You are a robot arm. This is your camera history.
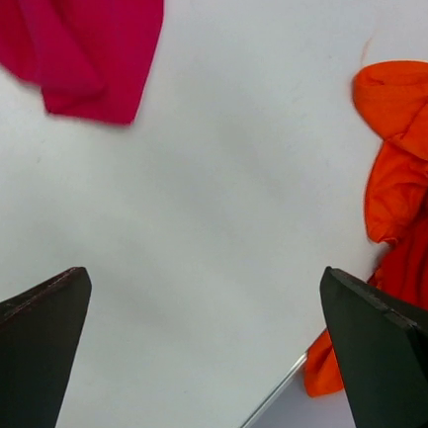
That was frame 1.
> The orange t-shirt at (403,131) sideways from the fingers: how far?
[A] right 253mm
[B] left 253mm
A
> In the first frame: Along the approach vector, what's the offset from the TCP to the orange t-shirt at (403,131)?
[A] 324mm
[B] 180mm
A
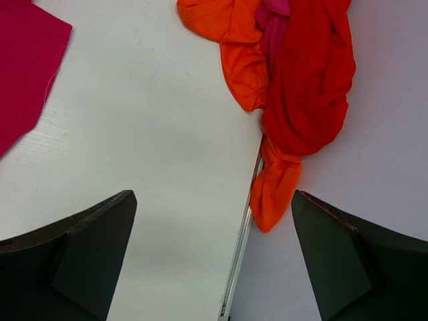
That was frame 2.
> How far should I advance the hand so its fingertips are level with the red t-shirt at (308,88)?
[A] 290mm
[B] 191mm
A
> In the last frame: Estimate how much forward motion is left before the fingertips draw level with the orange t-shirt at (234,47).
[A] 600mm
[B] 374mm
B
